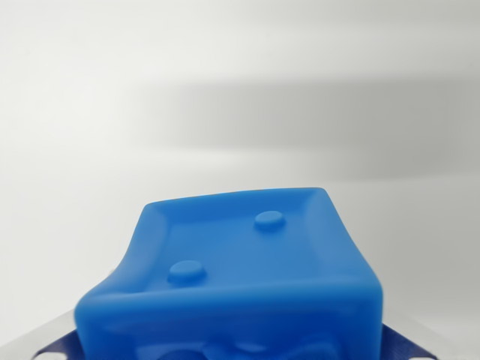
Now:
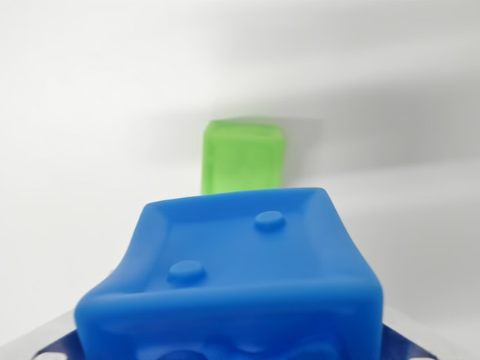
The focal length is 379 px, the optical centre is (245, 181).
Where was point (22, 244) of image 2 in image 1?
out of view
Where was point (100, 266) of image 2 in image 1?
out of view
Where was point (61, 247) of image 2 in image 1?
out of view
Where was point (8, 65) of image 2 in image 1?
out of view
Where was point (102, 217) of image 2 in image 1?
out of view
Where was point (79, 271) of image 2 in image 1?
out of view
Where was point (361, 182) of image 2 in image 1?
out of view
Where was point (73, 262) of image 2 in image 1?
out of view
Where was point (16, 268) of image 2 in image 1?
out of view
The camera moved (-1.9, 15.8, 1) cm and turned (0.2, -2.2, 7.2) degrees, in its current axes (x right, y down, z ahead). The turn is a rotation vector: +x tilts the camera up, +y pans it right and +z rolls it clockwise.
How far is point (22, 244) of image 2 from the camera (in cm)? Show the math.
In image 1: out of view, so can't triangulate
Depth by eye ≈ 32.8 cm
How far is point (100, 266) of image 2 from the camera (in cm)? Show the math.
In image 1: out of view, so can't triangulate
Depth by eye ≈ 33.3 cm
